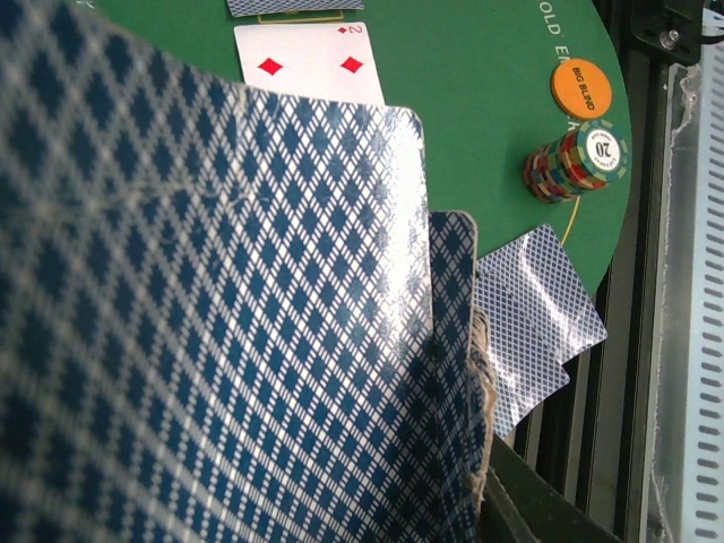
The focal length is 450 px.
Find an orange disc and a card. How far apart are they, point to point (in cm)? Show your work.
Orange disc: at (579, 84), depth ≈ 32.6 cm
Card: at (312, 61), depth ≈ 27.6 cm
Difference across the image ≈ 19.2 cm
Depth difference = 32.6 - 27.6 = 5.0 cm
Straight-line distance = √(difference across the image² + depth difference²) = √(19.2² + 5.0²) = 19.8 cm
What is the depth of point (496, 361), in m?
0.264
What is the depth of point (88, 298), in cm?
4.2
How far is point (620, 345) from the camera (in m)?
0.297
